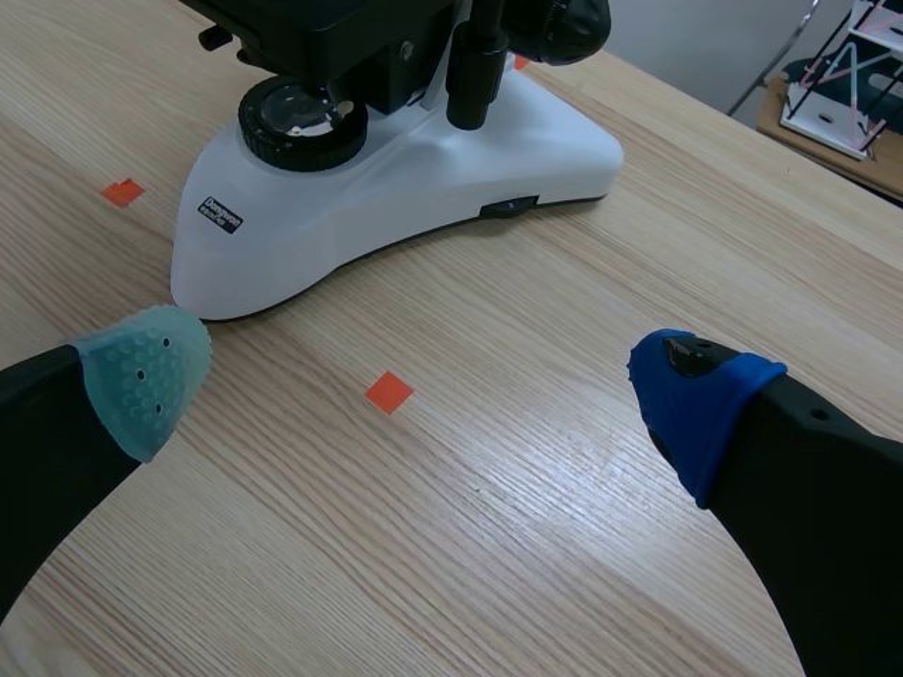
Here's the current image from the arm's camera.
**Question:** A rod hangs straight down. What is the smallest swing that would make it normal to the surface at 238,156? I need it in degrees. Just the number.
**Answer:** 34

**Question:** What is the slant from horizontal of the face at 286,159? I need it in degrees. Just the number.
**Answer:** 70

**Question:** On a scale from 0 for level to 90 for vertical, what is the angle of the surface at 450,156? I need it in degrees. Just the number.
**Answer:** 32

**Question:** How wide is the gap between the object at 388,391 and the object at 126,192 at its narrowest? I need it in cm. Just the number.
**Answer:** 19.3

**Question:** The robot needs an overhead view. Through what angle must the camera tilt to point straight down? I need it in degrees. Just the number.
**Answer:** 29

